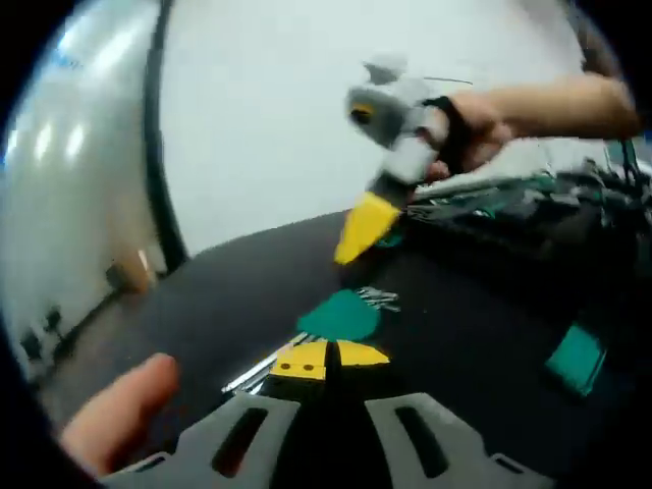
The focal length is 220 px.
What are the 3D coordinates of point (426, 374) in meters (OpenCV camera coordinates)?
(0.049, 0.067, 0.089)

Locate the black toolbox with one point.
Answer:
(530, 204)

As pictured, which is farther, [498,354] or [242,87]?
[242,87]

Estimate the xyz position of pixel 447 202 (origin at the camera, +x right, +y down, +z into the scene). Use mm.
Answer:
(172, -62, 280)

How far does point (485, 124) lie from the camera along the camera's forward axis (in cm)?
14.7

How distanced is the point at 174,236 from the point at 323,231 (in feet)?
1.469

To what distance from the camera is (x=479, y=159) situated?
0.170 metres

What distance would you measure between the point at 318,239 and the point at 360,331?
246 mm

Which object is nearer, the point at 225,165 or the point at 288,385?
the point at 288,385

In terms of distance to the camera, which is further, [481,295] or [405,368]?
[481,295]

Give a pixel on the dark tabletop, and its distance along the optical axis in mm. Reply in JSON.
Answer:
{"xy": [233, 294], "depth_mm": 228}

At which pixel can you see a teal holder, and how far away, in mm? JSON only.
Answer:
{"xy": [343, 316], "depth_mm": 144}

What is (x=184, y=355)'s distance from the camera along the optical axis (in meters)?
0.134

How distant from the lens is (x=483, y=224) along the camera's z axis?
6.46 inches

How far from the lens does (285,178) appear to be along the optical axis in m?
0.544

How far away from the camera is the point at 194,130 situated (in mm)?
448

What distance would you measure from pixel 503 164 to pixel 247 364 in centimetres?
105.7

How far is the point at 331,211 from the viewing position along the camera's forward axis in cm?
59.2

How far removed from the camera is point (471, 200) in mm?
260

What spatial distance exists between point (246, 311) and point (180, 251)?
19.32 inches
